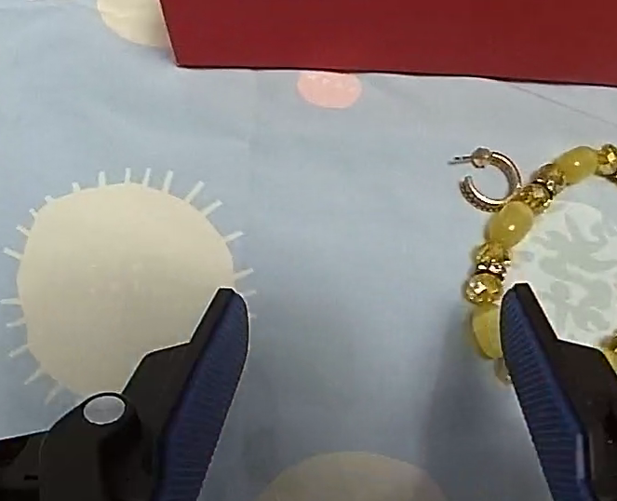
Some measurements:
which of the surface at (364, 426) and the surface at (578, 432) does the camera see from farther away
Answer: the surface at (364, 426)
The surface at (268, 158) closer than the surface at (273, 363)?
Answer: no
Report the depth value at the surface at (3, 51).
Answer: 0.175 meters
How far is the surface at (504, 51) from where the picture was taken?
Answer: 0.157 meters
From this vantage point, how far off is the surface at (205, 188)?
Answer: 0.157 meters
What's the as-the-crow-flies distance from the surface at (205, 188) to the surface at (268, 158)?
Answer: 0.020 meters
